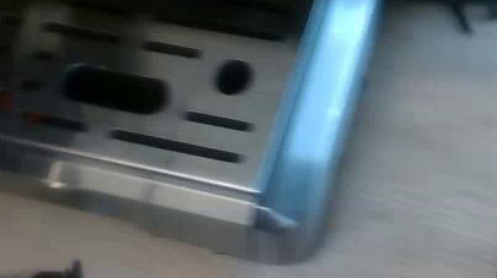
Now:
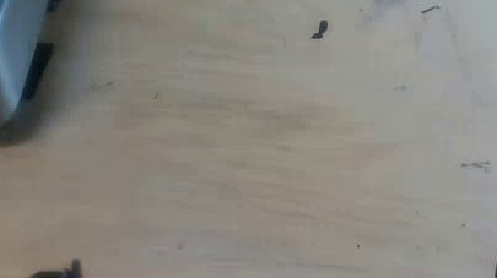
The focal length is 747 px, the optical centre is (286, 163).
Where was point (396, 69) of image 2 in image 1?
out of view
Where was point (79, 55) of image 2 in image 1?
[364, 172]
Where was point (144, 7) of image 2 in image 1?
[430, 127]
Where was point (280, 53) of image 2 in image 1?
out of view
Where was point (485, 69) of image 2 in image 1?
out of view
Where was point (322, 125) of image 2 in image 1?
out of view
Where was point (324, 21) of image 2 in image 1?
out of view
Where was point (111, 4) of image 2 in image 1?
[398, 116]
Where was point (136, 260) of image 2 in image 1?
out of view
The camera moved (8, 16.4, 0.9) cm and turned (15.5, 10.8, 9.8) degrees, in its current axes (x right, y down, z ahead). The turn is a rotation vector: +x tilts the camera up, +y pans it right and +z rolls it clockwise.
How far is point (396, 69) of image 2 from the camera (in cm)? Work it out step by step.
In image 1: out of view, so can't triangulate
Estimated depth ≈ 35.6 cm
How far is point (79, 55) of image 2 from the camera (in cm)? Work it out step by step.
In image 1: (364, 172)
Lens distortion: small
Corrected for the turn = (364, 172) rotated by (-15.5, -10.8, -9.8) degrees = (241, 377)
Shift in y = 377 - 55 = 322 px
Pixels from centre = 377 - 163 = 214 px
Depth = (focal length * move down - pixels from centre * move ahead) / shift = (747 * 16.4 - 214 * 0.9) / 322 = (12250.8 - 192.6) / 322 = 12058.2 / 322 = 37.4 cm
